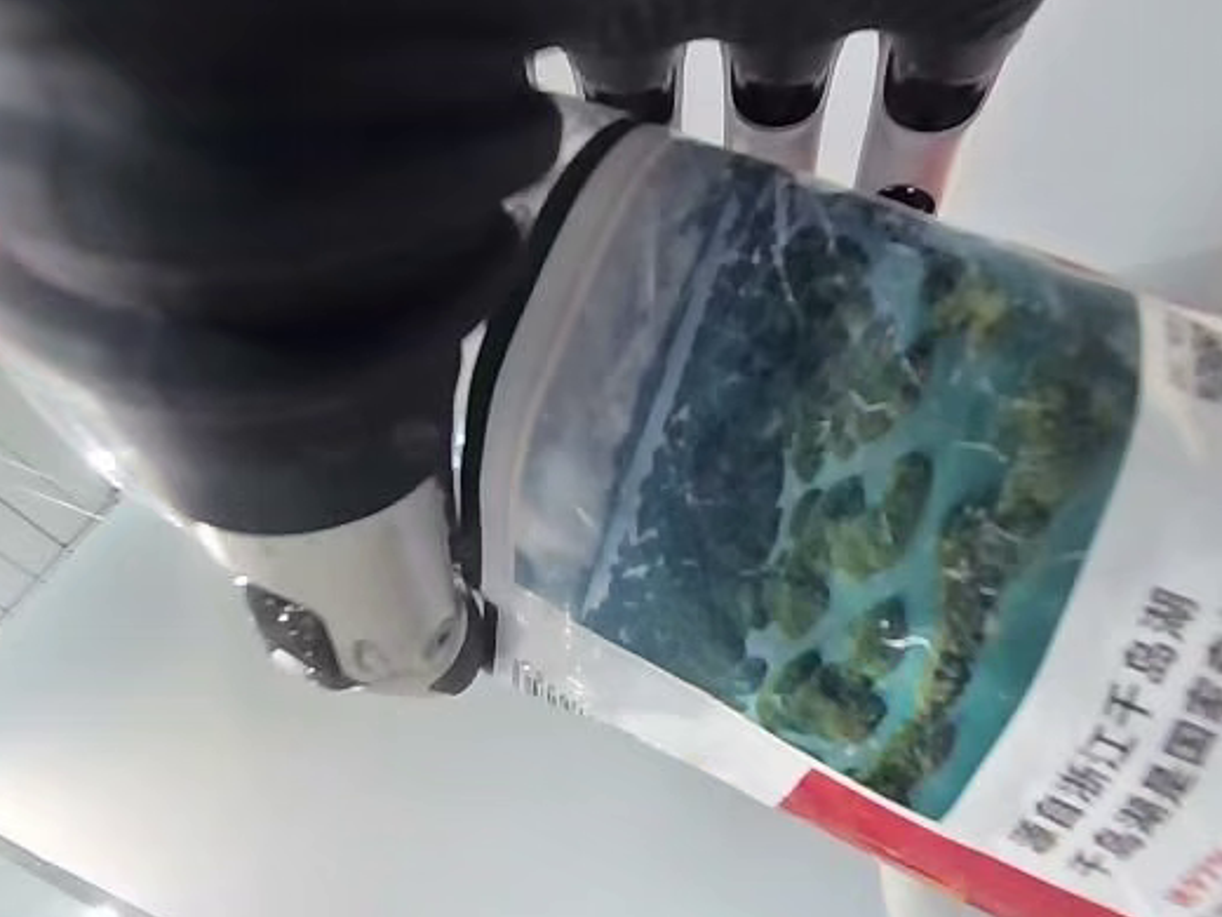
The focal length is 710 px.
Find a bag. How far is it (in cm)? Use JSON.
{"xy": [971, 549], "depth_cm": 6.7}
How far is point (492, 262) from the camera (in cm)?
5.9
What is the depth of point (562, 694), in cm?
8.8
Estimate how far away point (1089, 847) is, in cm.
6.8
